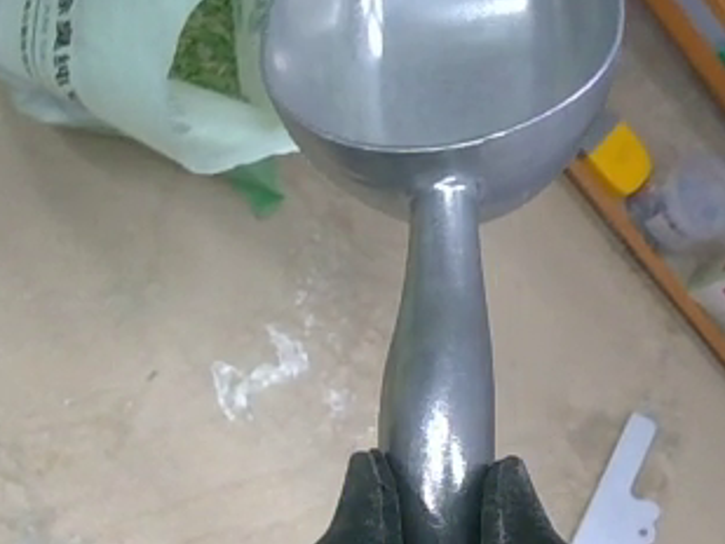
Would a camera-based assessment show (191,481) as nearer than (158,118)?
No

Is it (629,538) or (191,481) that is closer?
(191,481)

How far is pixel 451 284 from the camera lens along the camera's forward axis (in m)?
0.167

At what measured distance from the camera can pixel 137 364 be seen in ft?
1.644

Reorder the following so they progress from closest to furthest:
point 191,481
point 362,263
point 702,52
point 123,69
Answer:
point 123,69 → point 191,481 → point 362,263 → point 702,52

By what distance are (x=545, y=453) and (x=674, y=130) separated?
27.9 cm

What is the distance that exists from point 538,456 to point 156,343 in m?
0.244

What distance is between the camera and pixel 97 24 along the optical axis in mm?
346

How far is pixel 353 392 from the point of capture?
0.540m

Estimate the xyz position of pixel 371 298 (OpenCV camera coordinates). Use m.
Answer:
(0.006, 0.017, 0.562)

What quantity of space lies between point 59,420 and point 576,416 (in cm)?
31.4

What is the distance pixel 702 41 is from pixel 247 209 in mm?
385

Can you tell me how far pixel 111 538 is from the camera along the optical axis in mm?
470

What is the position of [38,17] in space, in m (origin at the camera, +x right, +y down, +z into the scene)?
(-0.123, -0.096, 0.376)

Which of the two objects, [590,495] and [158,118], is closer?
[158,118]

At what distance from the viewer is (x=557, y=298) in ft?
2.002

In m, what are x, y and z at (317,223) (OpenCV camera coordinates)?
(-0.026, -0.028, 0.563)

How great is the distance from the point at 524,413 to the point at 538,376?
2.8cm

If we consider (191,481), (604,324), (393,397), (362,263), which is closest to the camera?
(393,397)

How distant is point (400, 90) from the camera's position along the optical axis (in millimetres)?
222

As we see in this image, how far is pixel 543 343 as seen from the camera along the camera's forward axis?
0.596 metres

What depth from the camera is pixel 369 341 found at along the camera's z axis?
1.815ft

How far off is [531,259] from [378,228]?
4.30 inches
